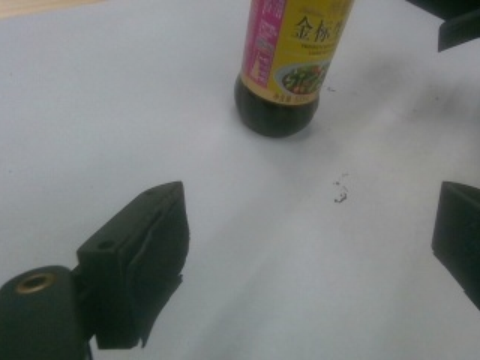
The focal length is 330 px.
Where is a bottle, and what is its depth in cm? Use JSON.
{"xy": [296, 26], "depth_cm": 18.5}
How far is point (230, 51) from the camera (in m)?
0.319
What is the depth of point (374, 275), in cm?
20.1
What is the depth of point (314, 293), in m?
0.185
